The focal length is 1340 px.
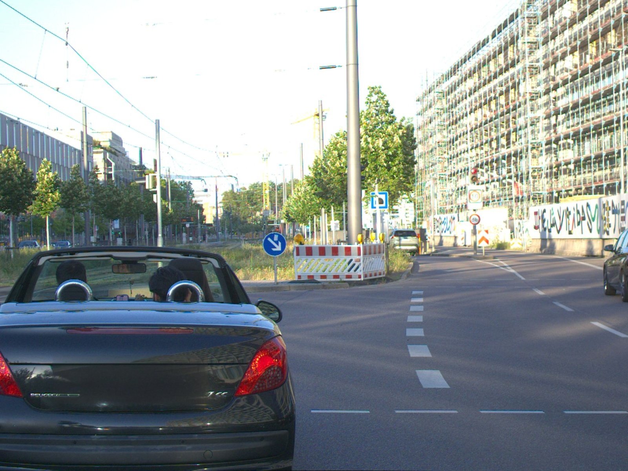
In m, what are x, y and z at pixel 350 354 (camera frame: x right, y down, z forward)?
(0.45, 1.45, 16.61)

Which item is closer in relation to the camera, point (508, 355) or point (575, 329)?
point (508, 355)

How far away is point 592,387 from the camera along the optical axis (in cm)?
1319

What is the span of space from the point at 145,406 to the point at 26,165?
56957 mm

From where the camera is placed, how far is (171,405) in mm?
6210

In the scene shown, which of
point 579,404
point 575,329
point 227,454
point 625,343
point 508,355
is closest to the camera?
point 227,454

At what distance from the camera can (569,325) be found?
2135 cm

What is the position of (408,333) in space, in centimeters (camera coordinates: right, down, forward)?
(140, 144, 1996)

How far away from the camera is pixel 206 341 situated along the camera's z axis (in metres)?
6.34

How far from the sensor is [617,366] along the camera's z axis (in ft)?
49.4

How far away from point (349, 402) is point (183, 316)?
209 inches

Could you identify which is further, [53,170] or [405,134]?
[53,170]

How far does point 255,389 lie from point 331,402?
5661 millimetres

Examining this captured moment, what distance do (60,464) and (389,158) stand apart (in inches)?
1391

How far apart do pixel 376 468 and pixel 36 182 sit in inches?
2135

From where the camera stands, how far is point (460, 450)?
933 centimetres

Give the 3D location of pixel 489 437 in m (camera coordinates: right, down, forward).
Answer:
(1.27, 1.46, 9.76)

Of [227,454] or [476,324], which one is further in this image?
[476,324]

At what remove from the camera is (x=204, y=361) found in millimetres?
6249

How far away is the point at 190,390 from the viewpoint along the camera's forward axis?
6132 mm

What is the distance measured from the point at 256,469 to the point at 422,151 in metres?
35.8

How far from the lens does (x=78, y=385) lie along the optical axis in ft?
19.9

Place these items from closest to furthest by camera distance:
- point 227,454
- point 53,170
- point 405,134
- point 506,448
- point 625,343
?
point 227,454 < point 506,448 < point 625,343 < point 405,134 < point 53,170
